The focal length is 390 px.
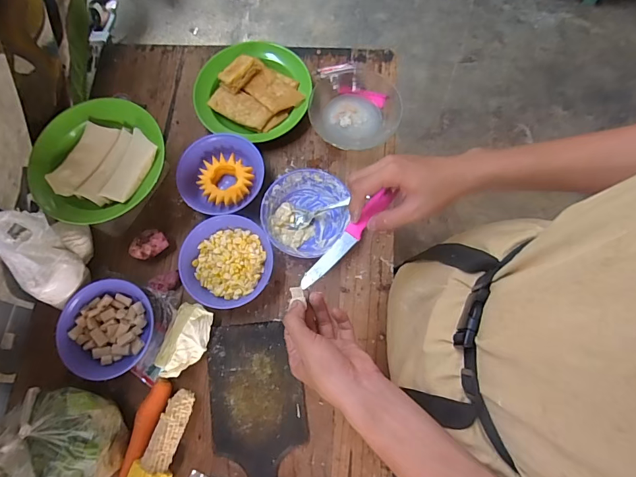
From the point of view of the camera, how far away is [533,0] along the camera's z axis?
7.239 feet

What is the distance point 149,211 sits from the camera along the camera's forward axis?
27.35 inches

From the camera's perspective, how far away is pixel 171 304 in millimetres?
614

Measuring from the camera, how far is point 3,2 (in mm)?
712

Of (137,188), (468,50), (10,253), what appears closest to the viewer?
(10,253)

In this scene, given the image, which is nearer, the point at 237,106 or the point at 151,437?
the point at 151,437

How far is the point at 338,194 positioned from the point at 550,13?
7.178ft

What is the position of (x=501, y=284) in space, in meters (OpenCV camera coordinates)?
(0.159, 0.041, 0.360)

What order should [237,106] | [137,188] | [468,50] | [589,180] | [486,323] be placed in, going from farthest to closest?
[468,50], [237,106], [137,188], [589,180], [486,323]

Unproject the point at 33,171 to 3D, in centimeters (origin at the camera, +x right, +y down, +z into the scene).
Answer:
(-45.5, -10.7, 58.3)

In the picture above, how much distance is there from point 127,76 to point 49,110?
0.662 ft

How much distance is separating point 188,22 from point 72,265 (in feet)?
7.082

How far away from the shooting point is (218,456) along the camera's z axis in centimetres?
56.9

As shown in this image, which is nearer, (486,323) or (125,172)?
(486,323)

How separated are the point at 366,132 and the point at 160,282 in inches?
17.96

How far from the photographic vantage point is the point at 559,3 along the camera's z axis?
2.189m

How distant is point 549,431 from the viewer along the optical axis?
259 millimetres

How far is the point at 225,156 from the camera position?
2.343ft

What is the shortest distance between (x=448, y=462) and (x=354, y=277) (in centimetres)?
34.5

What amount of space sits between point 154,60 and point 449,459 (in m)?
0.889

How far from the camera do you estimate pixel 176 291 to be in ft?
2.055

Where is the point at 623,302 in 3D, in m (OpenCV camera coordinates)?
(0.167, 0.035, 0.232)

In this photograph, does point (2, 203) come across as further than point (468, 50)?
No
